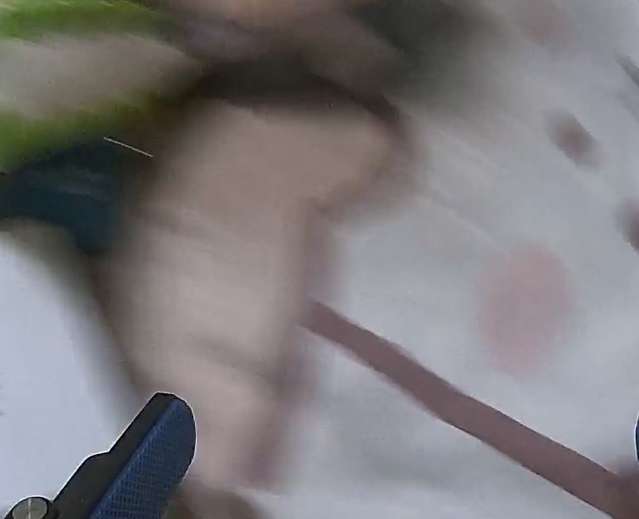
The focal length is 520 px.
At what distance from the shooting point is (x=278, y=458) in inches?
5.85

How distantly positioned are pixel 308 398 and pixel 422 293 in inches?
2.02

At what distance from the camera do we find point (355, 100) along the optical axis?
23.7 centimetres

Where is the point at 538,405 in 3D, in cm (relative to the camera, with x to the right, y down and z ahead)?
(6.3, 4.4, 14.0)

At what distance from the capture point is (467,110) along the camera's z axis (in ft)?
0.713

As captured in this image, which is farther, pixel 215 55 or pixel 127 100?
pixel 215 55

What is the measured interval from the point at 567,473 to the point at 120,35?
0.222 meters

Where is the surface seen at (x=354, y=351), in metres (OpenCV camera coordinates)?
(0.011, 0.029, 0.163)

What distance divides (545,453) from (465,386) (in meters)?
0.032

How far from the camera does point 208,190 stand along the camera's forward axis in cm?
21.8

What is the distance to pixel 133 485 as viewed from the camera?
8.7 cm

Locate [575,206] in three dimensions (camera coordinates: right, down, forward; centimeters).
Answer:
(9.5, -2.0, 17.7)

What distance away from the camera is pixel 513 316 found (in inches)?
6.24

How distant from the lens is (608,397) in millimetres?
135

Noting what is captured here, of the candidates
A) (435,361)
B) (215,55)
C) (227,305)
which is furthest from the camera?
(215,55)

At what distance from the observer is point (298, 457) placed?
0.148m

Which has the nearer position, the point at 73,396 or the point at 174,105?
the point at 73,396

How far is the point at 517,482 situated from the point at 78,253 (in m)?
0.184

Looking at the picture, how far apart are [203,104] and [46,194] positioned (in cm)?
9.3

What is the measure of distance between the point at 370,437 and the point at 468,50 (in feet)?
0.638

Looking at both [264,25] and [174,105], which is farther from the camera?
[174,105]

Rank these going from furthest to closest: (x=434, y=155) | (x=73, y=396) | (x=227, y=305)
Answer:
(x=434, y=155) → (x=227, y=305) → (x=73, y=396)

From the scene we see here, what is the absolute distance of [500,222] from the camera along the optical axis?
0.180 m
